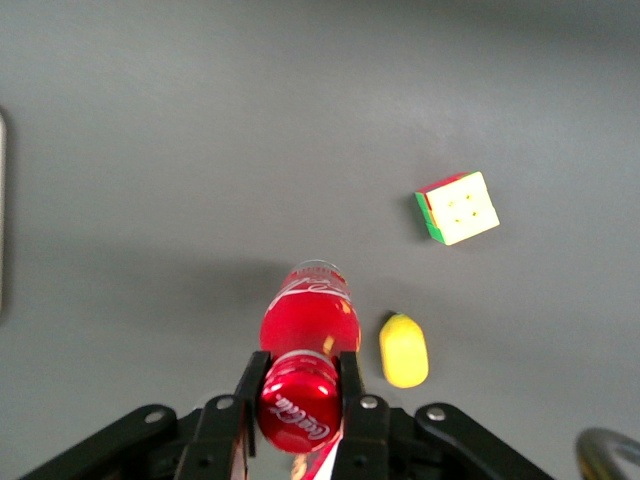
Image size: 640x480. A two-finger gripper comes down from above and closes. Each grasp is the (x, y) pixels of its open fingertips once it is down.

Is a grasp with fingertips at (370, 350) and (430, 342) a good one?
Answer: Yes

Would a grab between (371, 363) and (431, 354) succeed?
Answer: Yes

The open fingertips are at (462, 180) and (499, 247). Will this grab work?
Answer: No

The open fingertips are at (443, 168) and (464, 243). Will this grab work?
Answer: Yes

